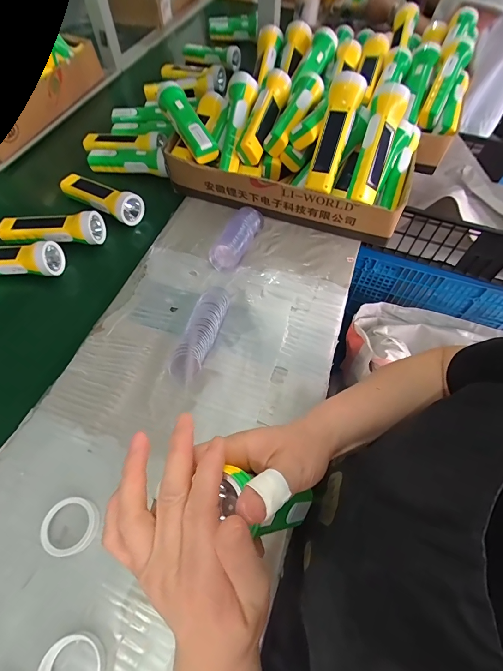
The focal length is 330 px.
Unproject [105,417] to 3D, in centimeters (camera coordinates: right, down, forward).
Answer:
(-18.1, 10.2, 40.5)

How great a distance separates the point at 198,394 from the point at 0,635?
0.943 ft

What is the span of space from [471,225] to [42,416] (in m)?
0.83

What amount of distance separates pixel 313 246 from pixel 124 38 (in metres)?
1.12

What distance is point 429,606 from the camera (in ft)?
0.57

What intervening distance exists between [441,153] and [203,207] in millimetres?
471

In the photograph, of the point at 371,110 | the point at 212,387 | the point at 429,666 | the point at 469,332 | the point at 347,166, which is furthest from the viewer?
the point at 469,332

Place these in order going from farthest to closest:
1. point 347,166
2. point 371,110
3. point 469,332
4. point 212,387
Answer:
point 469,332 > point 347,166 > point 371,110 > point 212,387

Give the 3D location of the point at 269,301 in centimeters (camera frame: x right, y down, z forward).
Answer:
(2.8, -5.2, 50.2)

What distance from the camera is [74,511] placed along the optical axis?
0.35 m

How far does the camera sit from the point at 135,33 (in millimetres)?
1071

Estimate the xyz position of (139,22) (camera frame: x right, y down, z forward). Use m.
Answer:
(-0.358, -0.998, 1.040)

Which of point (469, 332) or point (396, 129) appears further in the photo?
point (469, 332)

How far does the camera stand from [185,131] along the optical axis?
540mm

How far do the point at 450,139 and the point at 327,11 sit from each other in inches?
32.65

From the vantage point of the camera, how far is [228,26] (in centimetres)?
96.5

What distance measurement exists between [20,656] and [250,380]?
1.116ft

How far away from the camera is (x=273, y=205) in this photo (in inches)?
22.08

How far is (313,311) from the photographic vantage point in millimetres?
491

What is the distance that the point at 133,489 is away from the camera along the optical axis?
0.20m

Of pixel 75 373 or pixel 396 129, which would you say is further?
pixel 396 129

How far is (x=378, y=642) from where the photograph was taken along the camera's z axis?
0.19m

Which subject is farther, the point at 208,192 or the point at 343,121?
the point at 208,192
